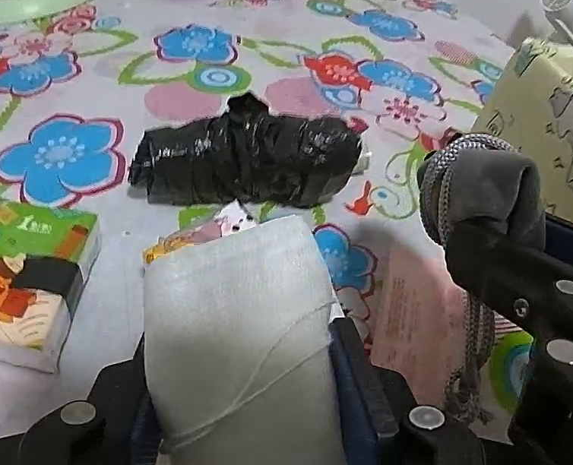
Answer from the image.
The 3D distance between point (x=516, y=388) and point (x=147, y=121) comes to 0.261 metres.
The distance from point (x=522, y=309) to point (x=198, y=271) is 0.075 metres.
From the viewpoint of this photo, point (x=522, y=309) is 0.100 metres away.
